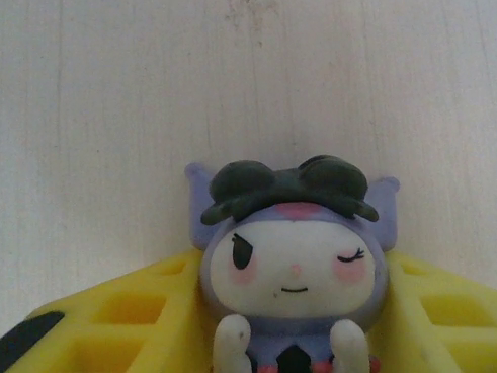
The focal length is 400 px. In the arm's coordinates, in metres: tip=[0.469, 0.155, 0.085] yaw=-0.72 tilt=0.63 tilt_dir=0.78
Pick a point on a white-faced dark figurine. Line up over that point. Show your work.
White-faced dark figurine: at (292, 265)
Going straight down, the gripper lands at: (295, 272)
Offset right in the image ≈ -0.002 m
Offset up in the image ≈ 0.007 m
Image right, in the arm's axes = (cos(yaw), sin(yaw)) = (cos(-0.72), sin(-0.72)) = (0.752, -0.659)
Image up, in the arm's axes = (-sin(yaw), cos(yaw)) = (0.659, 0.752)
Move = offset right * image right + offset up * image up = -0.002 * (0.752, -0.659) + 0.007 * (0.659, 0.752) = (0.003, 0.007) m
New position = tip + move = (0.469, 0.155) + (0.003, 0.007) = (0.472, 0.162) m
Distance to move = sqrt(0.003^2 + 0.007^2) = 0.008 m
Lined up before the move (within 0.02 m)? 0.008 < 0.02, so yes
